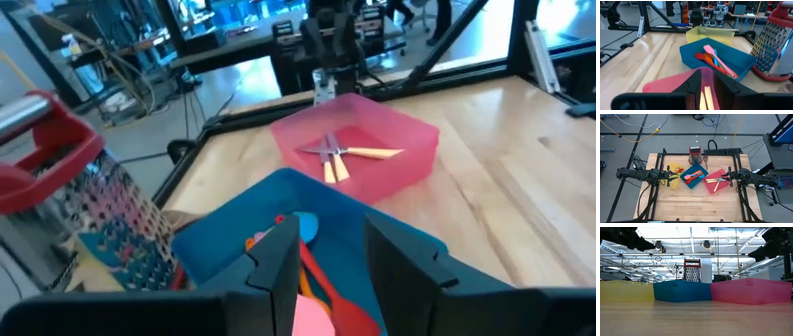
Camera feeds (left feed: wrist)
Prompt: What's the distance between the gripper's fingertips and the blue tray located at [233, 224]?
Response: 31.1cm

